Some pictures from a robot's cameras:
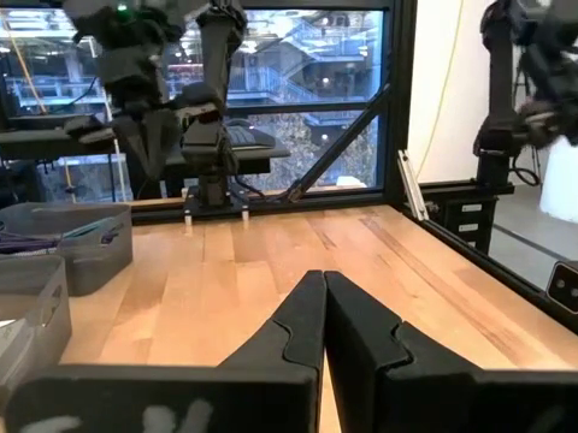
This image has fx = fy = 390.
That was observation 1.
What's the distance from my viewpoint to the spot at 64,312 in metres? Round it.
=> Looking through the camera, the spot at 64,312 is about 0.39 m away.
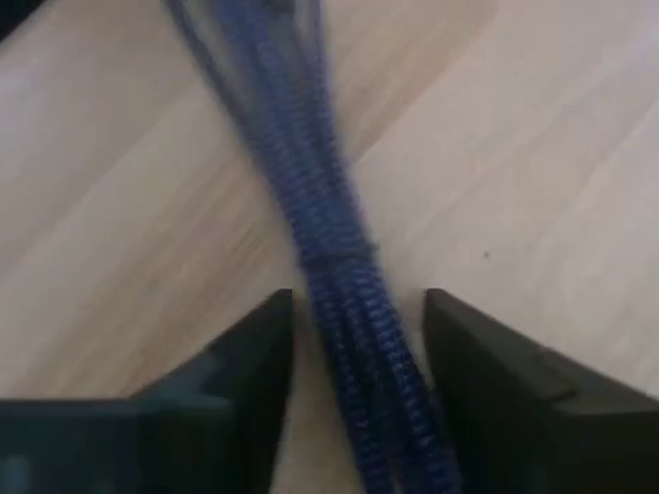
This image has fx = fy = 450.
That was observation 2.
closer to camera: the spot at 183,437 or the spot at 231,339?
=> Between the spot at 231,339 and the spot at 183,437, the nearer to the camera turns out to be the spot at 183,437.
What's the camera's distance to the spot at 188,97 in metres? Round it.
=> Looking through the camera, the spot at 188,97 is about 0.10 m away.
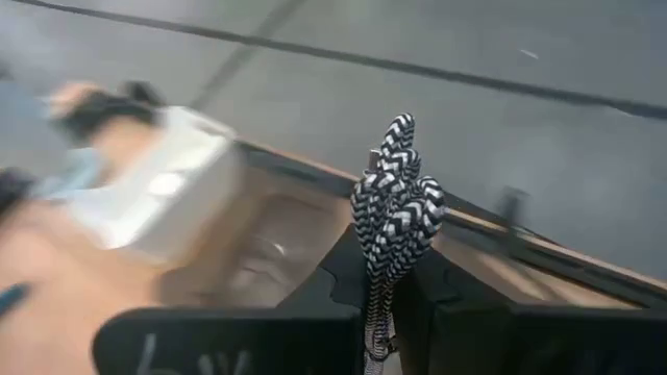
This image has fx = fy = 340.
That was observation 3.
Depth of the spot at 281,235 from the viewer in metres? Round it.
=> The z-distance from the camera to the spot at 281,235 is 0.43 m.
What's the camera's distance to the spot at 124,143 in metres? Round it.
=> The spot at 124,143 is at a depth of 0.57 m.
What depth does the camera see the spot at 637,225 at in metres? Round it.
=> The image puts the spot at 637,225 at a depth of 1.21 m.
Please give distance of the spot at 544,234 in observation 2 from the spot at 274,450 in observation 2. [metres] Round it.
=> The distance of the spot at 544,234 in observation 2 from the spot at 274,450 in observation 2 is about 0.07 m.
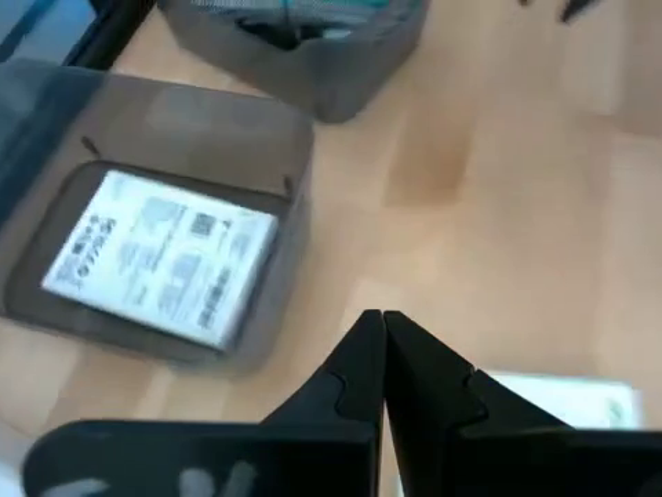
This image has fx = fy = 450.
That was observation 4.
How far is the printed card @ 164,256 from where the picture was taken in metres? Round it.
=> The printed card @ 164,256 has a depth from the camera of 0.26 m.
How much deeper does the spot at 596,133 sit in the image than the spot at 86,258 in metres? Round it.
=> The distance from the camera to the spot at 596,133 minus the distance to the spot at 86,258 comes out to 0.06 m.
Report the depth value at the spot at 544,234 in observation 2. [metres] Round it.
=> The distance between the lens and the spot at 544,234 in observation 2 is 0.10 m.
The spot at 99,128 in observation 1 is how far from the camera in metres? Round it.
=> Relative to the camera, the spot at 99,128 in observation 1 sits at a depth of 0.49 m.
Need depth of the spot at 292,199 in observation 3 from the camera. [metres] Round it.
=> The z-distance from the camera to the spot at 292,199 in observation 3 is 0.46 m.
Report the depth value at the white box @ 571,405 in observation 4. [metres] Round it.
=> In camera coordinates, the white box @ 571,405 in observation 4 has a depth of 0.22 m.
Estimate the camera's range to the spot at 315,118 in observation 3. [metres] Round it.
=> The distance from the camera to the spot at 315,118 in observation 3 is 1.78 m.
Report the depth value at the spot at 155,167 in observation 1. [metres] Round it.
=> The spot at 155,167 in observation 1 is at a depth of 0.47 m.
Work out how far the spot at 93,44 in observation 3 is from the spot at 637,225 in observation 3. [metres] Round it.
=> A straight line from the spot at 93,44 in observation 3 to the spot at 637,225 in observation 3 would be 3.45 m long.
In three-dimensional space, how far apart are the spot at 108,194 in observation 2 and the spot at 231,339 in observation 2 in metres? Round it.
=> The direct distance between the spot at 108,194 in observation 2 and the spot at 231,339 in observation 2 works out to 0.04 m.
